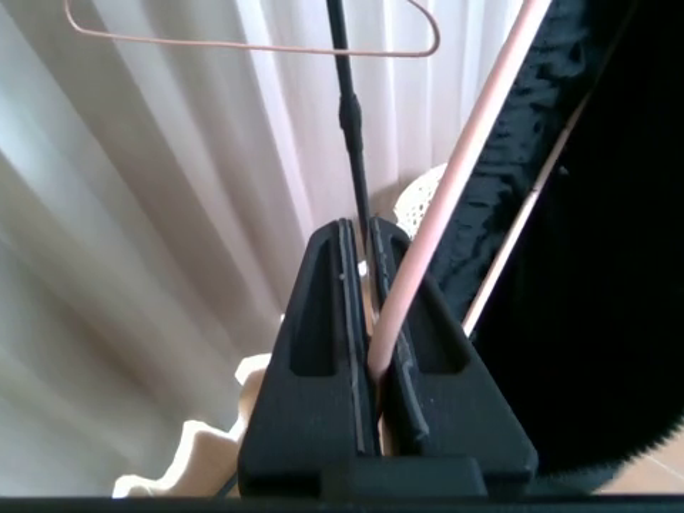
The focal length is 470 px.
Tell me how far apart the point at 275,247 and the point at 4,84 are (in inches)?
26.22

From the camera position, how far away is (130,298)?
2.928 feet

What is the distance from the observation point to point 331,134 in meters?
1.059

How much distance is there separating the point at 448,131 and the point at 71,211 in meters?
1.055

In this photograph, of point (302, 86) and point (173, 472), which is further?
point (173, 472)

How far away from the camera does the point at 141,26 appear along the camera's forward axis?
26.54 inches

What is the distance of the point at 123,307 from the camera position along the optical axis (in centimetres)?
89.1

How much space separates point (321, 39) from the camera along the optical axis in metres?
0.889

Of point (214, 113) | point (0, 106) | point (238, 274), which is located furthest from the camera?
point (238, 274)

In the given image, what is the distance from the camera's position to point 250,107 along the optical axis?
0.885 meters

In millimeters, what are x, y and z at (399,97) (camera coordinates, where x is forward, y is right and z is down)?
(1164, 144, -398)

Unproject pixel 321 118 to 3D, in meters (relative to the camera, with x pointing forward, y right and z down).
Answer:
(1.011, -0.046, -0.301)

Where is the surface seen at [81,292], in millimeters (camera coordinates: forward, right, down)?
(811, -469, 66)

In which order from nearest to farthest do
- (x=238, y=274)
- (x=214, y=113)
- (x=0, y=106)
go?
1. (x=0, y=106)
2. (x=214, y=113)
3. (x=238, y=274)

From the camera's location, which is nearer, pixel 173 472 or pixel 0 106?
pixel 0 106

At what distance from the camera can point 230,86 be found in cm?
83.2

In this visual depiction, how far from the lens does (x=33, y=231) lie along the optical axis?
0.699 metres

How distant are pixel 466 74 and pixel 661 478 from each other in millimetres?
1100

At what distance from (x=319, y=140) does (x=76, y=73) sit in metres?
0.526

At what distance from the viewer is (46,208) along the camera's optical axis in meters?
0.697

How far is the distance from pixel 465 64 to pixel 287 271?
29.47 inches

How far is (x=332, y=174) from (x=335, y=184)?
35 millimetres

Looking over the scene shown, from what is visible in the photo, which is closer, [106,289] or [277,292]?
[106,289]
